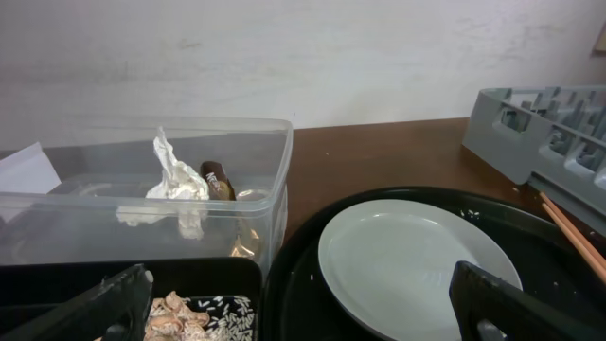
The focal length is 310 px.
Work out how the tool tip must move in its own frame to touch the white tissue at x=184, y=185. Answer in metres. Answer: left 0.137, then down 0.097, then forward 0.238
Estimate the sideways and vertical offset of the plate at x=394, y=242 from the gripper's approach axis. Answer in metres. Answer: right 0.102, then down 0.151
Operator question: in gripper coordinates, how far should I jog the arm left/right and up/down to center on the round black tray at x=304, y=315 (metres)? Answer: right 0.001, then down 0.160
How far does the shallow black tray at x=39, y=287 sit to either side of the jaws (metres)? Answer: left 0.232
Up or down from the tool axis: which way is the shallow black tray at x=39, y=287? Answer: down
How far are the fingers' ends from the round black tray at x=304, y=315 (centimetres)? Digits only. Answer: 19.7
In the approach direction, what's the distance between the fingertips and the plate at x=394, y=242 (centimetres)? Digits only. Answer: 20.4
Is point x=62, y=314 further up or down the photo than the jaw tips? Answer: down
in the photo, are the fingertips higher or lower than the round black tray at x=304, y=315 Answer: higher
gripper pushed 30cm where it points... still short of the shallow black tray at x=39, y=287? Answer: nope
